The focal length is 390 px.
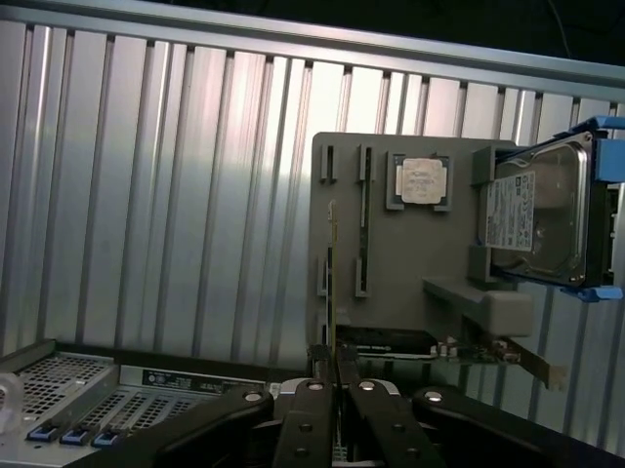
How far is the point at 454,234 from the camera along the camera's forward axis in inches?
15.17

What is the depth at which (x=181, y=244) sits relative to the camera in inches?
15.28

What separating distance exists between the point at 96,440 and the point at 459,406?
24.4cm

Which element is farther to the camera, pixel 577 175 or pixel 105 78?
pixel 105 78

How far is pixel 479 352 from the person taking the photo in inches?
13.16

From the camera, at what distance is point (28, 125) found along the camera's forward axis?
384mm

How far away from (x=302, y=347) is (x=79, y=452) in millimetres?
206

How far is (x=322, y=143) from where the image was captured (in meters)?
0.383

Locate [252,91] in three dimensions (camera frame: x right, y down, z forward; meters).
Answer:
(-0.060, -0.150, 0.388)

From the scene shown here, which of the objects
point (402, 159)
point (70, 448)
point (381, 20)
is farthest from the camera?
point (381, 20)

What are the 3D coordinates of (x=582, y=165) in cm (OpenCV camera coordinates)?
(17.4, -4.7, 24.4)

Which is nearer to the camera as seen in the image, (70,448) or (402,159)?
(70,448)

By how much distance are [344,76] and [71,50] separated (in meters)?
0.278

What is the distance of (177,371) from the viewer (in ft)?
1.224

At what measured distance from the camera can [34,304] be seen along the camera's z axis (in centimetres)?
38.5

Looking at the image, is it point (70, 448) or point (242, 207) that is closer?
point (70, 448)

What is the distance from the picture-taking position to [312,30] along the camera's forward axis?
38.6 centimetres

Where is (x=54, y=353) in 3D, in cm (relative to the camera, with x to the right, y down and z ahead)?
(-25.7, 11.5, 38.0)

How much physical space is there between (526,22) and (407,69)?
3.847 feet

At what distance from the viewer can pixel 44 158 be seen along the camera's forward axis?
1.260ft

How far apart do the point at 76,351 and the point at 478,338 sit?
39.4cm

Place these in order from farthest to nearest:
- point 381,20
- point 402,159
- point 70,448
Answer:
point 381,20, point 402,159, point 70,448

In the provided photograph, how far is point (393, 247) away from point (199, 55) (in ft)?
0.901
